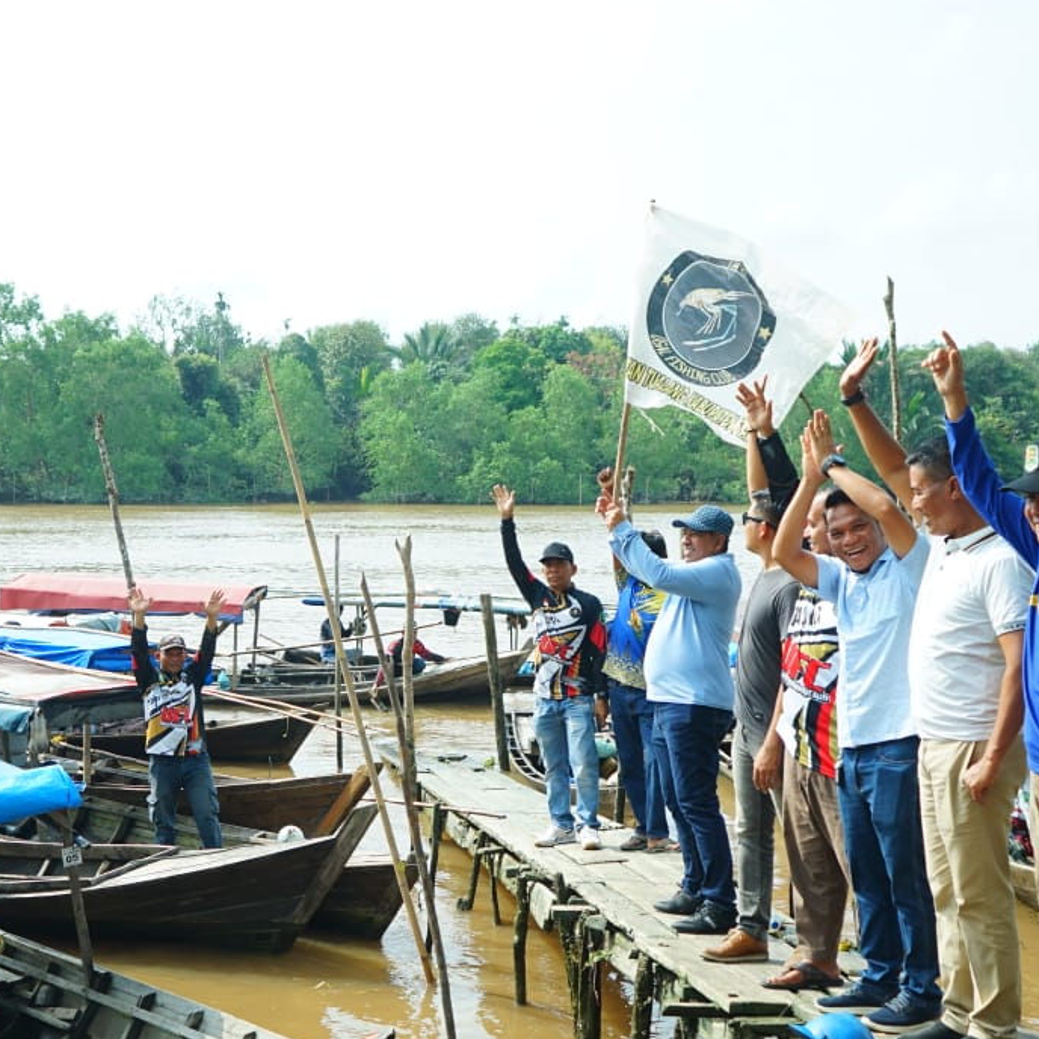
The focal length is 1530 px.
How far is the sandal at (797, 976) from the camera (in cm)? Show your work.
Edge pixels: (763, 980), (843, 982)
True size ≈ 33.0 cm
Apparent size = √((843 - 763)² + (982 - 980)²) = 80 px
Distance = focal length × true size / apparent size = 1530 × 33.0 / 80 = 631.1 cm
